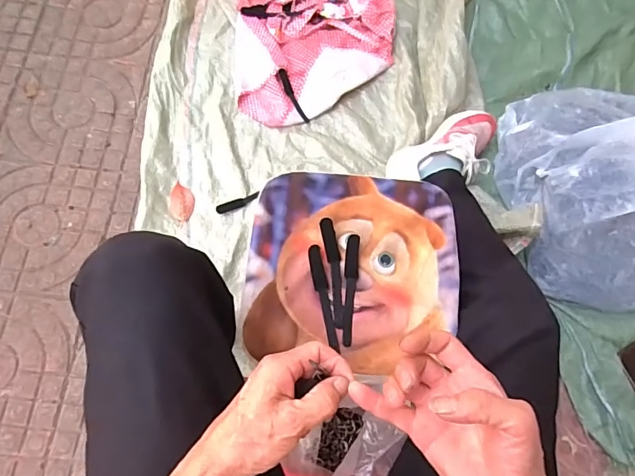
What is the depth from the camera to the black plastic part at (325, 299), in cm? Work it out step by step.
Opposite edges: (311, 245), (338, 353)
Physical size parallel to the image plane: about 13.1 cm
Size in pixels = sqrt((338 - 311)^2 + (353 - 245)^2) = 111 px
Focal length: about 440 px
Depth = focal length * physical size / size in pixels = 440 * 13.1 / 111 = 51.9 cm
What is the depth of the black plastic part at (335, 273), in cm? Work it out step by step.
Opposite edges: (326, 217), (342, 326)
Physical size parallel to the image plane: about 13.1 cm
Size in pixels = sqrt((342 - 326)^2 + (326 - 217)^2) = 110 px
Depth = focal length * physical size / size in pixels = 440 * 13.1 / 110 = 52.4 cm
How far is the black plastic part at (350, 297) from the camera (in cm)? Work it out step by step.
Opposite edges: (352, 234), (349, 346)
Physical size parallel to the image plane: about 13.4 cm
Size in pixels = sqrt((352 - 349)^2 + (346 - 234)^2) = 112 px
Depth = focal length * physical size / size in pixels = 440 * 13.4 / 112 = 52.6 cm
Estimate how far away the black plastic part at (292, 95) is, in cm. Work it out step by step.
Opposite edges: (279, 68), (305, 123)
Physical size parallel to the image plane: about 12.0 cm
Size in pixels = sqrt((305 - 279)^2 + (123 - 68)^2) = 61 px
Depth = focal length * physical size / size in pixels = 440 * 12.0 / 61 = 86.6 cm
